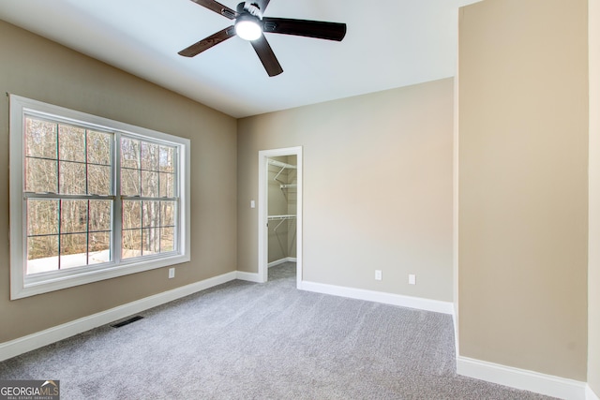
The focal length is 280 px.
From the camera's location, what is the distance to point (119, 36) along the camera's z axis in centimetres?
242

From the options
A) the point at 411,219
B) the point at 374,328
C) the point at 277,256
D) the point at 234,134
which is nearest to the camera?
the point at 374,328

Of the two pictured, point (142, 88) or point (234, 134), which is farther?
point (234, 134)

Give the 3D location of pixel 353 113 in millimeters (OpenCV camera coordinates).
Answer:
(727, -1163, 3727)

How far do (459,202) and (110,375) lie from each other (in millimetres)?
2880

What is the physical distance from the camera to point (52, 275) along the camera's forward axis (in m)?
2.53

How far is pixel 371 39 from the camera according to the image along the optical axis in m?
2.46

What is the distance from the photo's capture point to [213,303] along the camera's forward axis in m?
3.46

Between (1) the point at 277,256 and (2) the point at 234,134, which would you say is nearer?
(2) the point at 234,134

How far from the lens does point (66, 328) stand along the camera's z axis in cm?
256

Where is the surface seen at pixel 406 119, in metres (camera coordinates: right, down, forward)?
(1.31, -0.99, 3.39)

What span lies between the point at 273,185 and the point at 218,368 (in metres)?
3.98

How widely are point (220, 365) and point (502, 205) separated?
239 cm

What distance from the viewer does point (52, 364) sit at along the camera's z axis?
2.14m

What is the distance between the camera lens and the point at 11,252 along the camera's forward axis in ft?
7.34

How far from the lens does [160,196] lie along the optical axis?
357 cm

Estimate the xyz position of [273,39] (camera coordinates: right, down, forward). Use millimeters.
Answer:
(-238, -1429, 2463)

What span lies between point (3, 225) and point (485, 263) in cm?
371

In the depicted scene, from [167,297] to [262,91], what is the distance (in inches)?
115

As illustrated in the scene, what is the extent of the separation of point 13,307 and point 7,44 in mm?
2140

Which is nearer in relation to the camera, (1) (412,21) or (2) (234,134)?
(1) (412,21)

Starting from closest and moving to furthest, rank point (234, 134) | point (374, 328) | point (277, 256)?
point (374, 328) < point (234, 134) < point (277, 256)

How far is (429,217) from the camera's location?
10.7 feet
